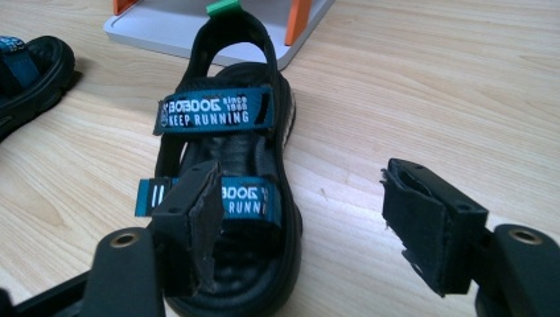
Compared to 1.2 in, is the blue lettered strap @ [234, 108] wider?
No

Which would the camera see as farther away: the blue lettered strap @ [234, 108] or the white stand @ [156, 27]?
white stand

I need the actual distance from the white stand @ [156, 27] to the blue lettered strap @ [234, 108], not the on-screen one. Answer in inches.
10.4

